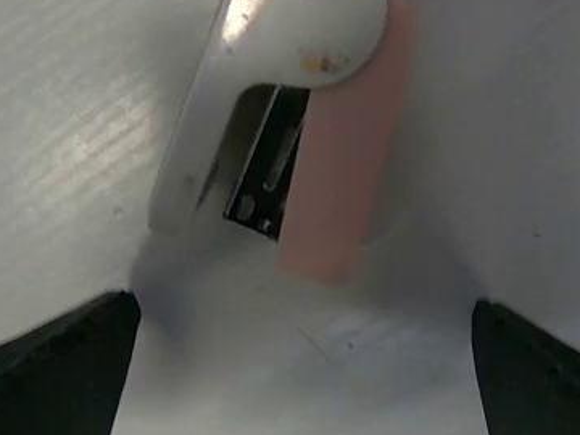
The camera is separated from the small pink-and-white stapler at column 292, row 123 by 11.7 centimeters.
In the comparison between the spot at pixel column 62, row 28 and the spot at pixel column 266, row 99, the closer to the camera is the spot at pixel column 266, row 99.
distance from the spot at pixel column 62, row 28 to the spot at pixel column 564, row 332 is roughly 13.3 centimeters
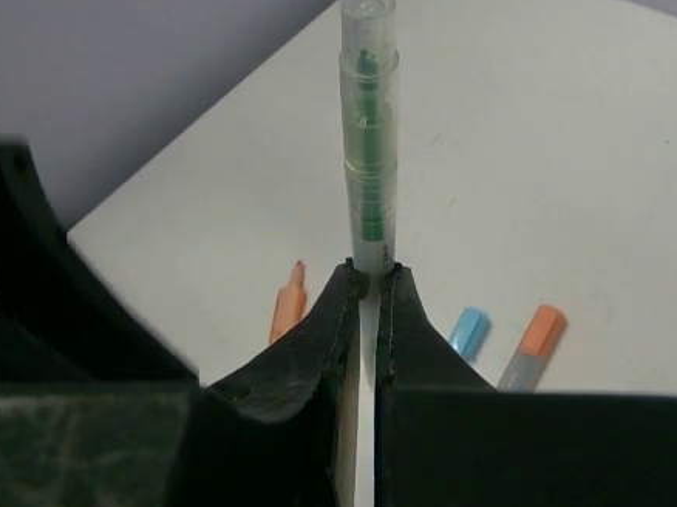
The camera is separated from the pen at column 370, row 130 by 10.5 centimeters.
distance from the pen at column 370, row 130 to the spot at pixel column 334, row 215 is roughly 52.7 centimeters
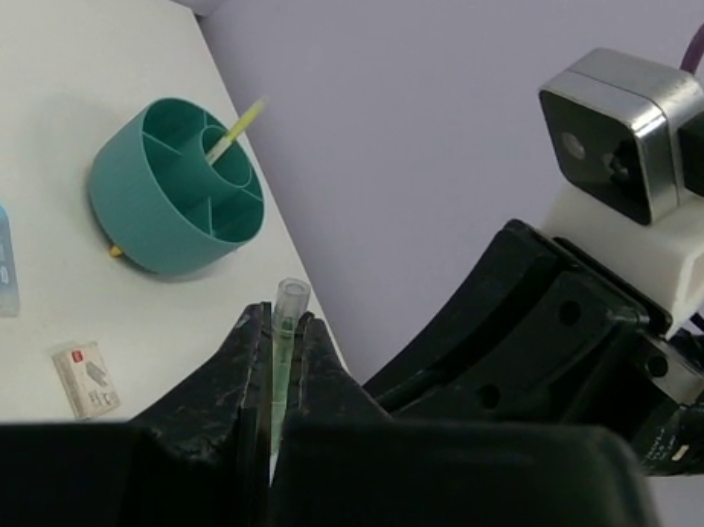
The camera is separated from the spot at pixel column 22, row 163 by 47.6 centimeters.
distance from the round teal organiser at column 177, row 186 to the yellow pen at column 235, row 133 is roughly 7.2 centimeters
